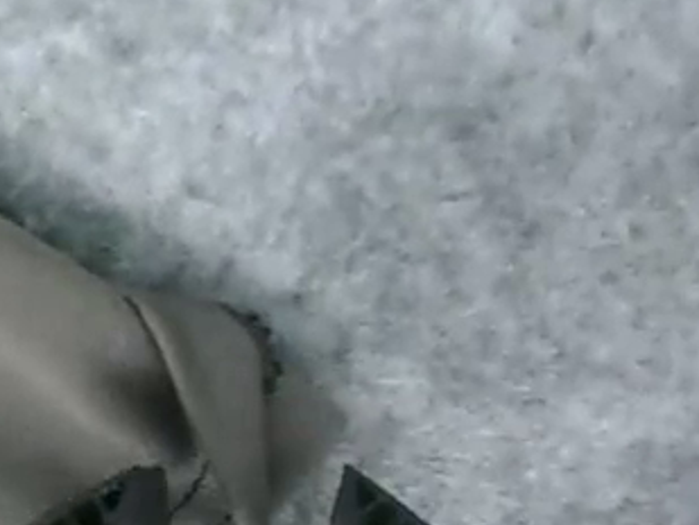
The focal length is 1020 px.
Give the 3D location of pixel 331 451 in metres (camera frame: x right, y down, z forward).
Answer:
(-0.003, 0.028, 0.150)

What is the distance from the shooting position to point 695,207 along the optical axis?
13.5 cm

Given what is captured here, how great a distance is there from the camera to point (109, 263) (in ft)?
0.448

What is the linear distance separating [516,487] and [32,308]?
0.248ft

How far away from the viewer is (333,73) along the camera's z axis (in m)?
0.127

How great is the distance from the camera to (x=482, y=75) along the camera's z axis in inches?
5.02

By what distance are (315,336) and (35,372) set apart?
3.9 cm

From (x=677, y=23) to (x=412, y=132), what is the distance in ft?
0.106

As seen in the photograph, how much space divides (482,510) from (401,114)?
0.063 meters

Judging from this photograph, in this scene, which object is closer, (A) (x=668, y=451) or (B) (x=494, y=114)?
(B) (x=494, y=114)

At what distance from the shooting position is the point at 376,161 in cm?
13.2

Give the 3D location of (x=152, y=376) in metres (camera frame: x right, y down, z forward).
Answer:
(-0.026, 0.015, 0.133)

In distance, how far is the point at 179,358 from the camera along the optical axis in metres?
0.128

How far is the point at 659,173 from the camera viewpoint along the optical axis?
0.134m

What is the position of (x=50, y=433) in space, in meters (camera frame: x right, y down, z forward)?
(-0.041, 0.023, 0.135)

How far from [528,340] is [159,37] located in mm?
63

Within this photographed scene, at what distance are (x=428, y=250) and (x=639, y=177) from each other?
0.027 meters

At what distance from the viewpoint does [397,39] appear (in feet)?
0.411

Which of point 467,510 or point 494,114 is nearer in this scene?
point 494,114

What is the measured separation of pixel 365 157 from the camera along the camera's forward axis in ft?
0.430

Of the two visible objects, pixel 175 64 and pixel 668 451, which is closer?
pixel 175 64
